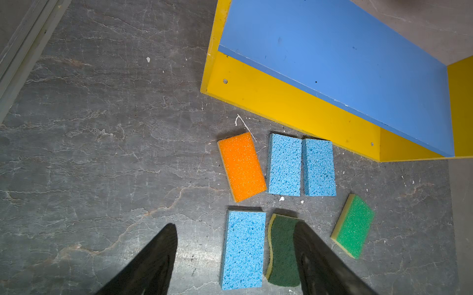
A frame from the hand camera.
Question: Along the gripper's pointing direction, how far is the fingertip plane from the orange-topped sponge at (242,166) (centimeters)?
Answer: Roughly 20.4cm ahead of the tips.

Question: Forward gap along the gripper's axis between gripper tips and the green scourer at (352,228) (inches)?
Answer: 7.4in ahead.

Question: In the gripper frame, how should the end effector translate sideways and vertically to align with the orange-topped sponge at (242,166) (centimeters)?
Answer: It's 1.5cm right and 9.9cm down.

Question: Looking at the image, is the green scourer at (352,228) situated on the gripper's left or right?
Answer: Easy: right.

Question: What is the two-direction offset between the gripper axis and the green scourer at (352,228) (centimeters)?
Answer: You'd move 26.6cm right and 24.7cm down.

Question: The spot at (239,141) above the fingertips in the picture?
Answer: Yes.

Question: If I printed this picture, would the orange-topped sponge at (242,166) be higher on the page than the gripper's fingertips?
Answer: Yes.

